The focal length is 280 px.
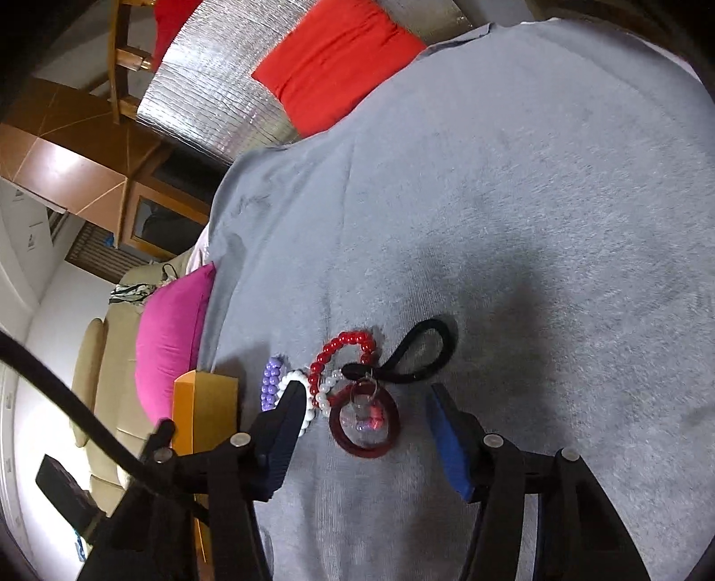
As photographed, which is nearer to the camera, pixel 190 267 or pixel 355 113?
pixel 355 113

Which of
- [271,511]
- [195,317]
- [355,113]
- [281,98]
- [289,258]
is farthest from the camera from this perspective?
[281,98]

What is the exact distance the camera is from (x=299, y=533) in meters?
0.17

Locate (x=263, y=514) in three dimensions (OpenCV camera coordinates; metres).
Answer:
(-0.102, 0.209, 0.219)

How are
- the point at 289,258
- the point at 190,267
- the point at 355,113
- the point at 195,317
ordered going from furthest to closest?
the point at 190,267, the point at 195,317, the point at 355,113, the point at 289,258

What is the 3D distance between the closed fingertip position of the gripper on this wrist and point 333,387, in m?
0.07

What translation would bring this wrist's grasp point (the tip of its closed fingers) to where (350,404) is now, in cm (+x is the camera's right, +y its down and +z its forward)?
(-0.9, 2.5, 5.1)

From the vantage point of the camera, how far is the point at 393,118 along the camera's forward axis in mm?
292

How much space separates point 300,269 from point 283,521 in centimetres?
26.6

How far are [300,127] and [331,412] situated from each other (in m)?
0.69

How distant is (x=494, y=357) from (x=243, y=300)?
40.0 centimetres

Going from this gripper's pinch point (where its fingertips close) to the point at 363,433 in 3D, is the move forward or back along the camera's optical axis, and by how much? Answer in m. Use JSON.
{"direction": "forward", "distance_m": 0.040}

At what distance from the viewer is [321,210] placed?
32.3cm

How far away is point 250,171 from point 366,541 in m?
0.70

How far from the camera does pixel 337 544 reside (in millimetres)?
146

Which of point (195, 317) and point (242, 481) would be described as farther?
point (195, 317)

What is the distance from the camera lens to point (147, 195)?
0.68 m

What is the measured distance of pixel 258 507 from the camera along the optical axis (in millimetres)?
228

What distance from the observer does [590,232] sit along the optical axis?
10.5cm

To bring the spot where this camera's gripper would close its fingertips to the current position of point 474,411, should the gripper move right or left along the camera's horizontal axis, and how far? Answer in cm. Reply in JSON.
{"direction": "right", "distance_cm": 5.6}

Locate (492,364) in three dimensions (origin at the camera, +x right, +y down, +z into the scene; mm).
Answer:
(67, 25, 128)

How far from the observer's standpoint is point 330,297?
0.786 feet

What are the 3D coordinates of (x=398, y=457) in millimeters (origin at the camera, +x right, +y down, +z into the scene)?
(22, 84, 145)

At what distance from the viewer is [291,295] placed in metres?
0.30

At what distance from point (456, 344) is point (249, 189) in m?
0.56

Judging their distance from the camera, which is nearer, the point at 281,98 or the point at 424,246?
the point at 424,246

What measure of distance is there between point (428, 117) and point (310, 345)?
26.9 cm
